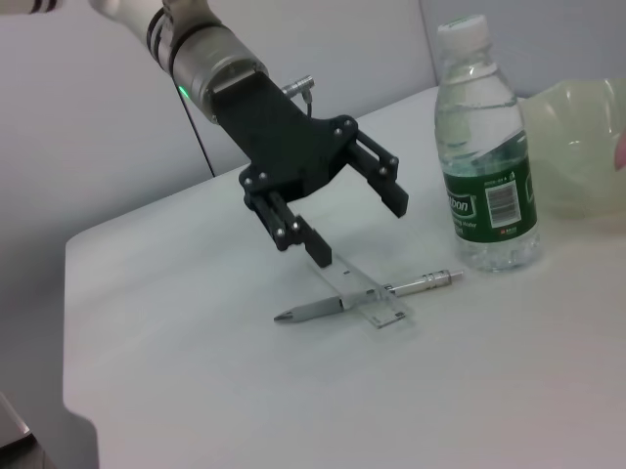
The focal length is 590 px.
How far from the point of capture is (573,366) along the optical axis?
33.9 centimetres

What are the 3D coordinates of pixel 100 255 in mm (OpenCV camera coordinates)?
(-259, 23, 703)

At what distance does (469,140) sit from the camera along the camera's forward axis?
15.60 inches

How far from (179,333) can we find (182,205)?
31.5 centimetres

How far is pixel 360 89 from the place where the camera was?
0.90 meters

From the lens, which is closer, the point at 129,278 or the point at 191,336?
the point at 191,336

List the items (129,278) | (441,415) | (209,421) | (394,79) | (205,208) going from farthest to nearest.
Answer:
1. (394,79)
2. (205,208)
3. (129,278)
4. (209,421)
5. (441,415)

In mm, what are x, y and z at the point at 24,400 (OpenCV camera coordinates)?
(-432, 241, 878)

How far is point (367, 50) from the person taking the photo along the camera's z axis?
881 millimetres

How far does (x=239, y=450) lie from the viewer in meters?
0.36

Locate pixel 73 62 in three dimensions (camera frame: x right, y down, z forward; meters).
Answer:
(-0.306, -0.217, 0.746)

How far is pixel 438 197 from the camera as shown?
22.86 inches

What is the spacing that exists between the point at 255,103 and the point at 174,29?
81 millimetres

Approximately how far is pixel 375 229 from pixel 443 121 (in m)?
0.18

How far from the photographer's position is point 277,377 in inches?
15.99

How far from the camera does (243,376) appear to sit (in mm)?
418

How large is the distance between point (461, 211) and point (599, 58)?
32.3 cm

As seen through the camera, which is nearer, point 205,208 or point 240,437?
point 240,437

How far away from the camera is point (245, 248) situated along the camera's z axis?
0.60 meters

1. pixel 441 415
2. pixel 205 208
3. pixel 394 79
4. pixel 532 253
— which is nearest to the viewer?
pixel 441 415

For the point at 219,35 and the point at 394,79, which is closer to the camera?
the point at 219,35

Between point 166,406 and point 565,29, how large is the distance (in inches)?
22.04

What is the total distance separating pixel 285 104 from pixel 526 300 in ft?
0.69
